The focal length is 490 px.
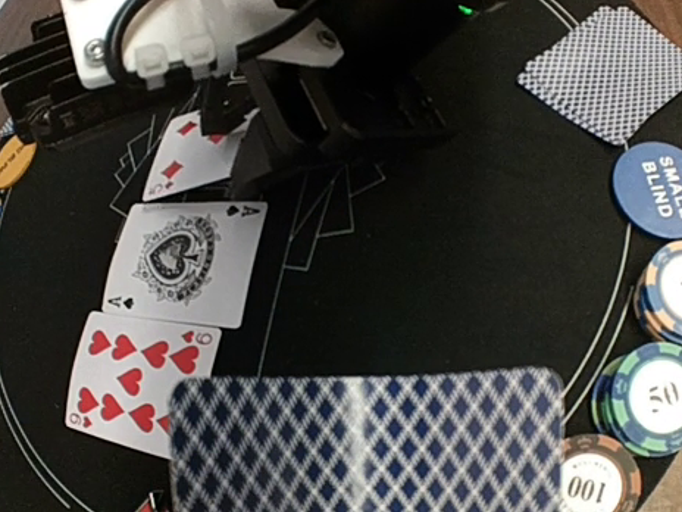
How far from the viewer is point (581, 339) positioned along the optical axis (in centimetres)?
17.2

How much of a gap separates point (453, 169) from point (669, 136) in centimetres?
10.7

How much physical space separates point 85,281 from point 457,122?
20.9 cm

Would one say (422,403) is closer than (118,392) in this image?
Yes

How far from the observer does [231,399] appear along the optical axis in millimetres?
63

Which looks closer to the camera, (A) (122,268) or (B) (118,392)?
(B) (118,392)

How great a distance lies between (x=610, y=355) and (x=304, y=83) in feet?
0.48

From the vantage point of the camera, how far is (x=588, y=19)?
0.23 meters

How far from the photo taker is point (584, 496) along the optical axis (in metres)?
0.14

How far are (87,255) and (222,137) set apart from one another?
3.94 inches

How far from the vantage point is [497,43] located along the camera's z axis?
23.6cm

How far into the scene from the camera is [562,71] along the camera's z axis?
0.718 ft

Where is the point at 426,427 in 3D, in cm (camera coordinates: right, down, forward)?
(1.1, 2.3, 6.2)

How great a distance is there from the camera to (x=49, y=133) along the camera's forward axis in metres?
0.11

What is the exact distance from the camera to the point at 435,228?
0.673ft

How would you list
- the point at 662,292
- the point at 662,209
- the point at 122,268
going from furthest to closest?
the point at 122,268 → the point at 662,209 → the point at 662,292

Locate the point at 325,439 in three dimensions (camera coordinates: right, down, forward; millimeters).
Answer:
(-2, 24, 61)

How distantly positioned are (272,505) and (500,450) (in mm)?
32

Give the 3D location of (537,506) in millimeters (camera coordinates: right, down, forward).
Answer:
(28, 35, 60)

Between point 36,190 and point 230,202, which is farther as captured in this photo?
point 36,190

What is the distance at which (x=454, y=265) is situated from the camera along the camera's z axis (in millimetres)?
196

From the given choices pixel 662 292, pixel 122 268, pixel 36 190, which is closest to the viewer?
pixel 662 292

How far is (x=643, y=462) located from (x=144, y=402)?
0.21 m
